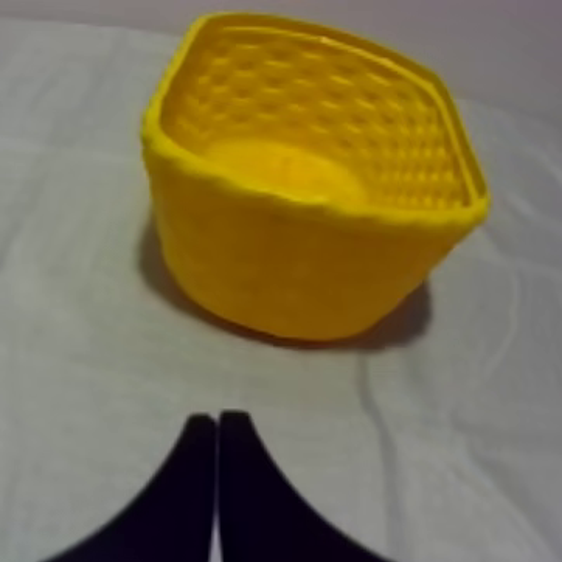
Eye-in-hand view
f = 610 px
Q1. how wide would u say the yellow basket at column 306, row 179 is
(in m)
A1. It measures about 0.161 metres.

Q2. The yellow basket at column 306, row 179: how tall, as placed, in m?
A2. Its top is 0.110 metres up.

